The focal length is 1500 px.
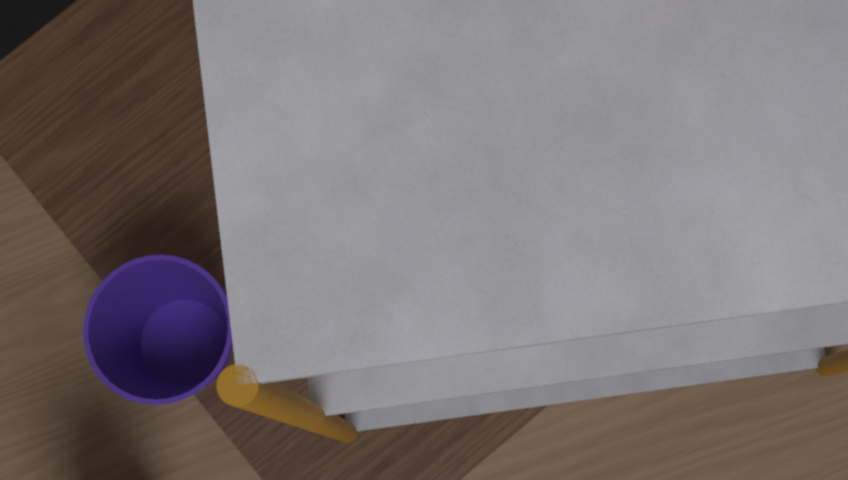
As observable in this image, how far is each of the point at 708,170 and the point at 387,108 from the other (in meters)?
0.099

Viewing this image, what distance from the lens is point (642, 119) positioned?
0.458 m

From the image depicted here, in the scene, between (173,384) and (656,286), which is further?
(173,384)

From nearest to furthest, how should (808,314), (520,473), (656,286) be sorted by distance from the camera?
1. (656,286)
2. (808,314)
3. (520,473)

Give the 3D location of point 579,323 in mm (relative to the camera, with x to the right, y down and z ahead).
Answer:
(46, 25, 448)

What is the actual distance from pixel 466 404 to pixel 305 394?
102mm

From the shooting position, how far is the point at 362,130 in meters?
0.458

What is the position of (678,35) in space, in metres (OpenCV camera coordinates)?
(0.078, -0.063, 0.462)

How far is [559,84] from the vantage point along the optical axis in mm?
460

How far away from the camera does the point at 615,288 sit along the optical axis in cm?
45.0

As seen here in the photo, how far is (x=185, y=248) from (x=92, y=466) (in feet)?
0.492

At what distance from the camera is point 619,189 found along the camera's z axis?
454 mm

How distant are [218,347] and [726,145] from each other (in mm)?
553

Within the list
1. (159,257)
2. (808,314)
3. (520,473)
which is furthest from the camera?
(520,473)

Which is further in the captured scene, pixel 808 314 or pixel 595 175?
pixel 808 314

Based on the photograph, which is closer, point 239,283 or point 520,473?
point 239,283

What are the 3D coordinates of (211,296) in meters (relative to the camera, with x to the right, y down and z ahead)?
(-0.130, 0.034, 0.915)

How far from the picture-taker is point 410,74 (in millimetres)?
461

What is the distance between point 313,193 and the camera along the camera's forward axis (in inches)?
17.94

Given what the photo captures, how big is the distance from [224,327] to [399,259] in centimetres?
51.9

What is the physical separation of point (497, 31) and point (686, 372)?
52.3 centimetres

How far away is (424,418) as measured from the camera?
942mm

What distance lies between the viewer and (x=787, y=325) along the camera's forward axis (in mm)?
698
